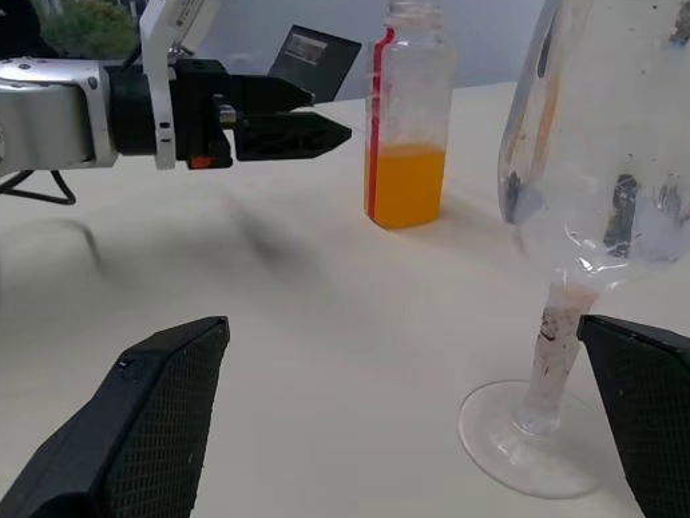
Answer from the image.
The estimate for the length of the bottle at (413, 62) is 6 in.
